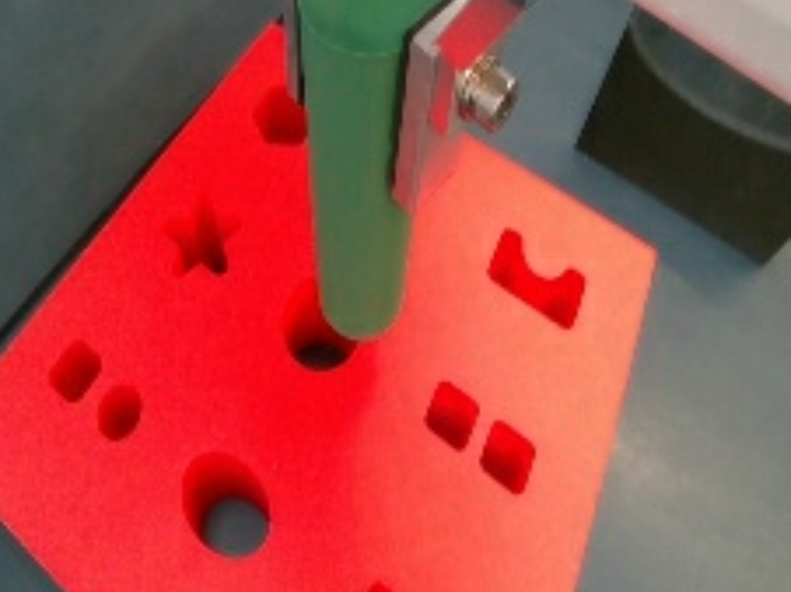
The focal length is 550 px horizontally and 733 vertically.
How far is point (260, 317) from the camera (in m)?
0.241
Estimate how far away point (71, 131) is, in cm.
30.5
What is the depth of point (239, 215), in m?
0.265
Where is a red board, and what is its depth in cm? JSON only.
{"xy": [442, 481], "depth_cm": 21.3}
